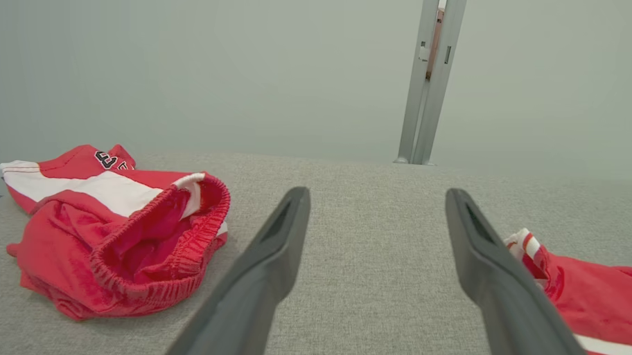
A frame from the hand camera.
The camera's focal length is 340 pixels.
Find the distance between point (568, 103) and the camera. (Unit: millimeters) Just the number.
702
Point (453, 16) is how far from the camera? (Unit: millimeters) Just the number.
643
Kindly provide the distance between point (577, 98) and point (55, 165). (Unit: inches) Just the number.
37.1
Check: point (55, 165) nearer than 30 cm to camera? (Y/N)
N.
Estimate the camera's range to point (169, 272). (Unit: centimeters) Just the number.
23.5
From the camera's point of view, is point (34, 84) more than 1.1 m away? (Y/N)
N.
